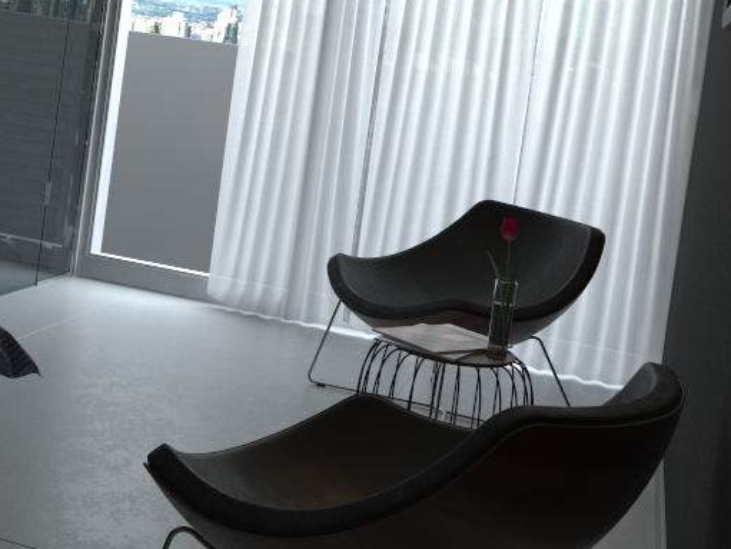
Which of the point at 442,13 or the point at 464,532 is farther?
the point at 442,13

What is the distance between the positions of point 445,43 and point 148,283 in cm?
168

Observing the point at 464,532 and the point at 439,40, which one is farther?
the point at 439,40

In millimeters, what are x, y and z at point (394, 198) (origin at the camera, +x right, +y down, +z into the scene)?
(116, -313, 5196)

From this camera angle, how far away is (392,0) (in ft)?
16.7

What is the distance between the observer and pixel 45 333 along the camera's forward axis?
4549 mm

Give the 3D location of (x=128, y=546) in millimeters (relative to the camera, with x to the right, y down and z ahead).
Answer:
(-529, 601, 2872)

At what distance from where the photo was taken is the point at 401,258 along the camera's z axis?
4.59 m

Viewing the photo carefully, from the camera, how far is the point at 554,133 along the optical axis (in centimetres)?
506

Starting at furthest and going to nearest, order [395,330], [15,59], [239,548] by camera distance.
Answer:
1. [15,59]
2. [395,330]
3. [239,548]

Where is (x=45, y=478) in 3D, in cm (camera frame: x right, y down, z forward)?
(-80, 51, 318)

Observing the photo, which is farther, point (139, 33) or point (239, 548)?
point (139, 33)

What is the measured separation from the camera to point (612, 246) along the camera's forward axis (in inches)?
199

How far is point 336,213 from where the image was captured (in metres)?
5.23

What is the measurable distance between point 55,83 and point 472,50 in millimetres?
1713

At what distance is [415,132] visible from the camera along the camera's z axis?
518 cm

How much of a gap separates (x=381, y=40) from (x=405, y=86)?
8.4 inches

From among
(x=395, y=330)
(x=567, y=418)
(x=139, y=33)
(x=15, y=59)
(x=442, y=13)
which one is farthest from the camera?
(x=139, y=33)

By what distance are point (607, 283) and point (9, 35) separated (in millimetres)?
2494

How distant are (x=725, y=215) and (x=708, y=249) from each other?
0.42 m

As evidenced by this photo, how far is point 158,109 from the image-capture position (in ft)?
18.1

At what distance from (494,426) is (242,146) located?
11.8 feet

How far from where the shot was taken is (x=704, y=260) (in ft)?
10.7
